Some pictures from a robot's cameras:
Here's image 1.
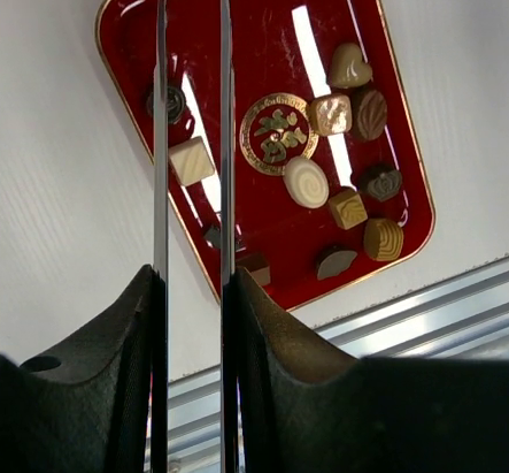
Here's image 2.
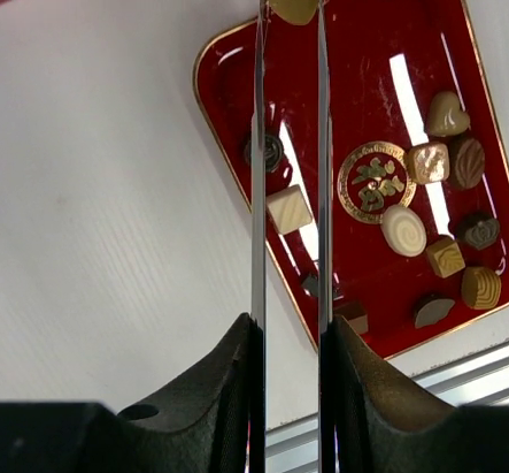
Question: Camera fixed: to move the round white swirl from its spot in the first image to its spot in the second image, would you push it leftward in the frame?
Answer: no

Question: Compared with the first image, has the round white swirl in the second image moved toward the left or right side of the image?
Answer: right

